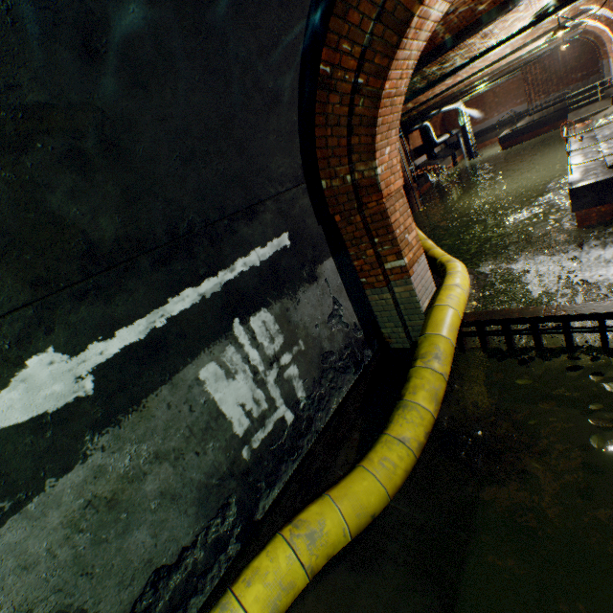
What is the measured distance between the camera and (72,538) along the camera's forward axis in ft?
6.13

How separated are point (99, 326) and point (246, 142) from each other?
195 cm

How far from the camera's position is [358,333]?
14.0ft

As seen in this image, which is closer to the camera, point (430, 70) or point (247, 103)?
point (247, 103)

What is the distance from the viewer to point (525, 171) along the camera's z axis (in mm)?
28469

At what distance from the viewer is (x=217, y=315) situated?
270cm

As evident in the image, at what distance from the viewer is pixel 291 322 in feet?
11.0

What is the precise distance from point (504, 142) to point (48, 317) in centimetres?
3621

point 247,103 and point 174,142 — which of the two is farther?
point 247,103

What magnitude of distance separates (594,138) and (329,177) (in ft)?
49.3

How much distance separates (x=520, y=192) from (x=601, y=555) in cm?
3308

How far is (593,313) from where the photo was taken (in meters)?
3.28

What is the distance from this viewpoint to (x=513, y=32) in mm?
9125

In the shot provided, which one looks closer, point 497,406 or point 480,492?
point 480,492

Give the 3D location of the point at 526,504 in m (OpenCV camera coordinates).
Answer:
(1.91, 1.72, 2.67)

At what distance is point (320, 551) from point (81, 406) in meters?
2.10

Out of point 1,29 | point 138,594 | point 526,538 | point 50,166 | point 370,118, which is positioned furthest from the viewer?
point 370,118

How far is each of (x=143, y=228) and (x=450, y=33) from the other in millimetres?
7575

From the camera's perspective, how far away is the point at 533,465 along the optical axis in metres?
2.92

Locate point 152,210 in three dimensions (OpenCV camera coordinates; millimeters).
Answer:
(-1114, -697, 2221)

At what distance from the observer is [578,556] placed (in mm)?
2254

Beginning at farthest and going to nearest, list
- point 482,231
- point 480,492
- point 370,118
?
point 482,231 → point 370,118 → point 480,492

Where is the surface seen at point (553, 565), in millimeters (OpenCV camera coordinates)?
(1823, 1915, 2266)
